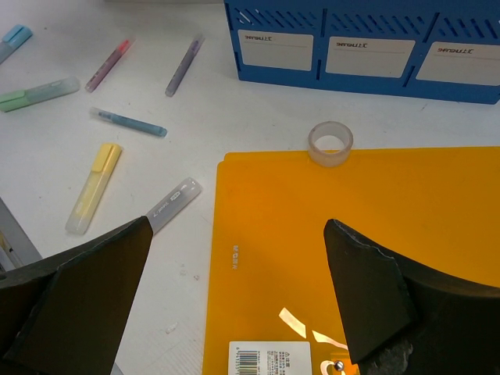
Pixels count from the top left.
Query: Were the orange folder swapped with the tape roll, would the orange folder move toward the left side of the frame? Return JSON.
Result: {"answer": "yes"}
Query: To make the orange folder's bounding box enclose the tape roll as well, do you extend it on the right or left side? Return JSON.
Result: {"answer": "left"}
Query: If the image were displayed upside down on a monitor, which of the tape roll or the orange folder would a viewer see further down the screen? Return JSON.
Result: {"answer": "the tape roll"}
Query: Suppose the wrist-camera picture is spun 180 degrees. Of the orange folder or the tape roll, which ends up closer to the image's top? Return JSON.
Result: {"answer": "the orange folder"}
